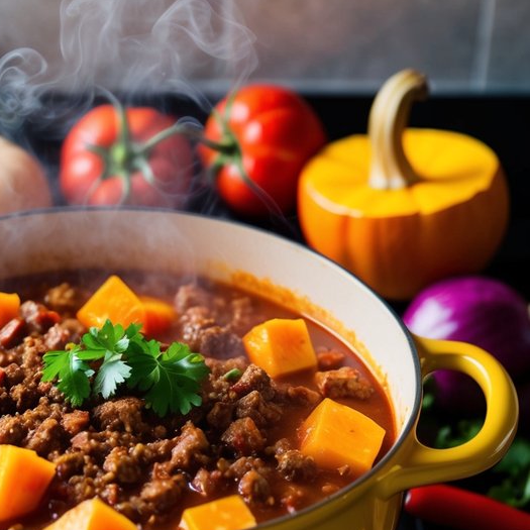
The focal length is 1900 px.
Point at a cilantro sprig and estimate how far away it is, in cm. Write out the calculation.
Pixel: (127, 369)
Edges: (43, 358), (204, 378)
Apparent size = √((204 − 43)² + (378 − 358)²) = 162 px
True size ≈ 6.1 cm
Distance from the camera = focal length × true size ÷ apparent size = 1900 × 6.1 ÷ 162 = 71.5 cm
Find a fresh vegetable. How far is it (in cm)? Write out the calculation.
Pixel: (404, 197)
Edges: (301, 176), (507, 219)
Apparent size = √((507 − 301)² + (219 − 176)²) = 210 px
True size ≈ 11.0 cm
Distance from the camera = focal length × true size ÷ apparent size = 1900 × 11.0 ÷ 210 = 99.5 cm
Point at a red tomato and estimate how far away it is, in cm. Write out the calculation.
Pixel: (260, 147)
Edges: (237, 213), (280, 87)
Apparent size = √((280 − 237)² + (213 − 87)²) = 133 px
True size ≈ 7.5 cm
Distance from the camera = focal length × true size ÷ apparent size = 1900 × 7.5 ÷ 133 = 107.1 cm
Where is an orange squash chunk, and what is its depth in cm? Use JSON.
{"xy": [91, 525], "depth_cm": 65.8}
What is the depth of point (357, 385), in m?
0.75
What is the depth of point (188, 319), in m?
0.80
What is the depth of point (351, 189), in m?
1.00
